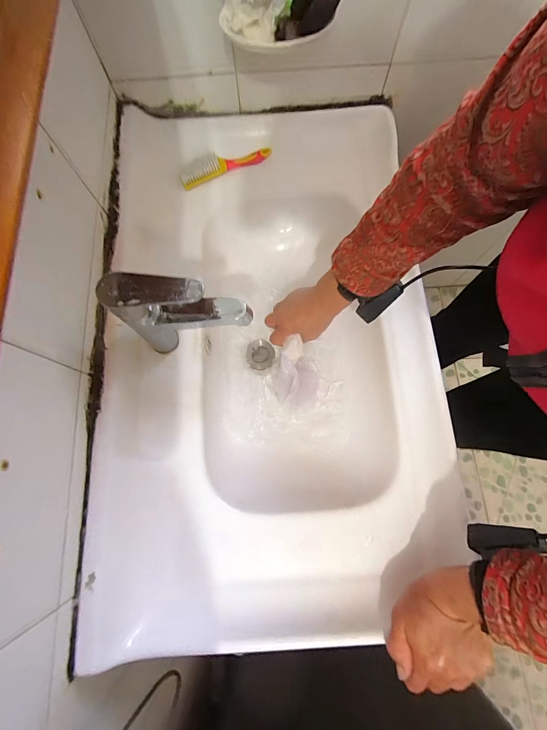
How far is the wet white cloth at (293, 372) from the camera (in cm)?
55.6
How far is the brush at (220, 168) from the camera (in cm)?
58.1
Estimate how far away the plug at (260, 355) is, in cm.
62.7
